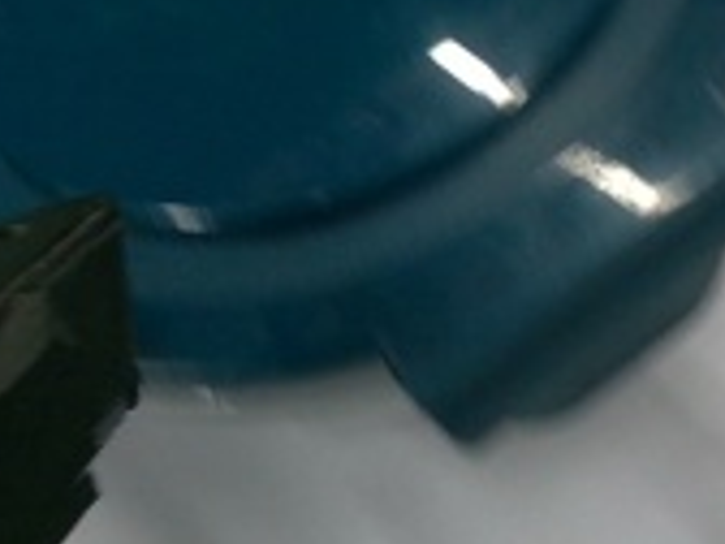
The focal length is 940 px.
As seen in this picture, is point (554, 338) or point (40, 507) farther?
point (554, 338)

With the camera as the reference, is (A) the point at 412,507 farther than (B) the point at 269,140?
Yes

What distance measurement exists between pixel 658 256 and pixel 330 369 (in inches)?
1.56

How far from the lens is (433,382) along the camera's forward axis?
0.343 feet

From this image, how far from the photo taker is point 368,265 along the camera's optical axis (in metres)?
0.113

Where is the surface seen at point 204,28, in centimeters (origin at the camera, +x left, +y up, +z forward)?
(2.2, 3.5, 13.6)

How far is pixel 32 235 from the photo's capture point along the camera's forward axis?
8.3cm

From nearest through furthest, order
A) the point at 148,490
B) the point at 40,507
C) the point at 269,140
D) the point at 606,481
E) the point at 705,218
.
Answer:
the point at 40,507 → the point at 705,218 → the point at 269,140 → the point at 606,481 → the point at 148,490

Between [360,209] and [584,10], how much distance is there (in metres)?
0.038

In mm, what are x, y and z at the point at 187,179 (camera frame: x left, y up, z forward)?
(22, 12, 125)

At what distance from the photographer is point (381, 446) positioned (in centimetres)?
17.7

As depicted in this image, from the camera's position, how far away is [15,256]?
0.262 feet

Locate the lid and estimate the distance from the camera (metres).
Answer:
(321,23), 0.129 metres

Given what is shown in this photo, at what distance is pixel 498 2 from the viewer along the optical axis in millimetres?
120

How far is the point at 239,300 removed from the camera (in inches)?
4.59

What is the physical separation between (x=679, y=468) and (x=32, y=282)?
0.383ft

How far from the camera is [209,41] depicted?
13.5cm
